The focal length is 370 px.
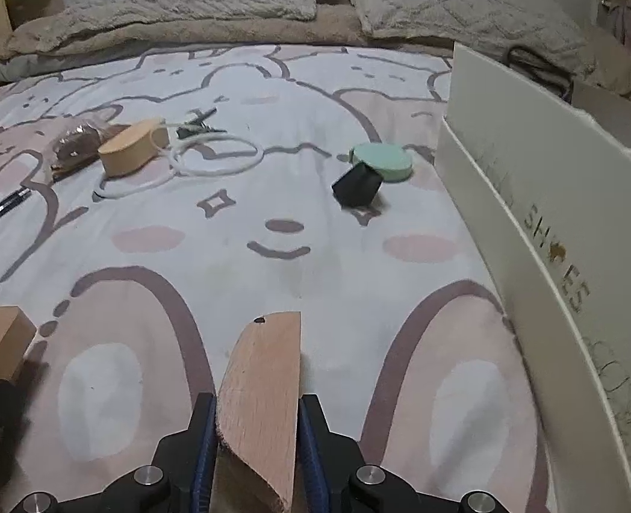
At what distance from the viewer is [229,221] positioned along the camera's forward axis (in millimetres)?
236

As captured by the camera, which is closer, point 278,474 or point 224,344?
point 278,474

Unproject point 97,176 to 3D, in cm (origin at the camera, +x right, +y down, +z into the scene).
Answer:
(-19.5, -8.0, 29.4)

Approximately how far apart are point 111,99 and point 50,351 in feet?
1.54

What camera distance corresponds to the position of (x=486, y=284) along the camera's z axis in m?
0.21

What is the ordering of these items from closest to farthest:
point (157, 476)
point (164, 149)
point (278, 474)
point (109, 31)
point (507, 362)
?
point (157, 476), point (278, 474), point (507, 362), point (164, 149), point (109, 31)

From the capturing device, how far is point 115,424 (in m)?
0.13

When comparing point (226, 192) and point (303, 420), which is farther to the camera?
point (226, 192)

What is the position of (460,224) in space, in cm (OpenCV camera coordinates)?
(10.3, -2.5, 24.9)

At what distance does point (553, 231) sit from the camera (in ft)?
0.50

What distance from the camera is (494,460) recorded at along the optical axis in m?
0.12

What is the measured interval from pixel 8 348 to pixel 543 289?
24.6 centimetres

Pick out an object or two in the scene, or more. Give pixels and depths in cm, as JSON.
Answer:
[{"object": "thin wooden wedge", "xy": [261, 397], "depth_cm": 11.1}]

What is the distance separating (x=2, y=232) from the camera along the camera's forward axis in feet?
0.77

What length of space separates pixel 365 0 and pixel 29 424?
0.98 metres

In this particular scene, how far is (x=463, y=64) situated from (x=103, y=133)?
12.99 inches

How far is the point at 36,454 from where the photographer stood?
108 mm

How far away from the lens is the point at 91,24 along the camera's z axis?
627 mm
